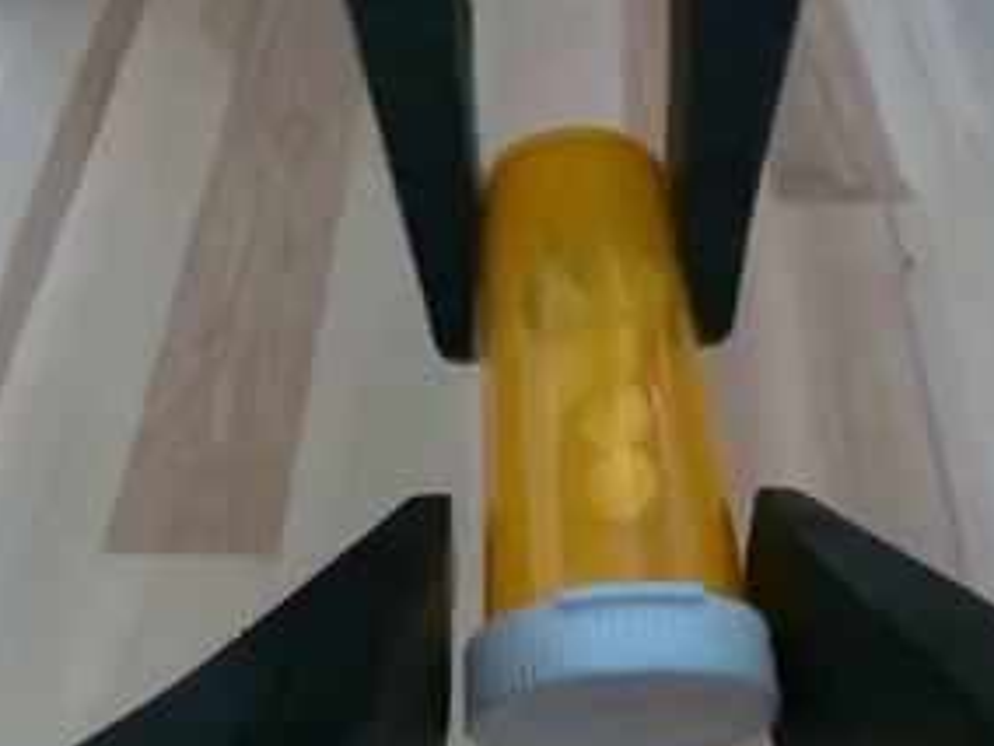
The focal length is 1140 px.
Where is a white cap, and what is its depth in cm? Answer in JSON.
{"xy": [621, 677], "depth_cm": 8.7}
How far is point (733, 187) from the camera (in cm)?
12.0
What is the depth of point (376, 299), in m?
0.33
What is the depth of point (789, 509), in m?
0.10
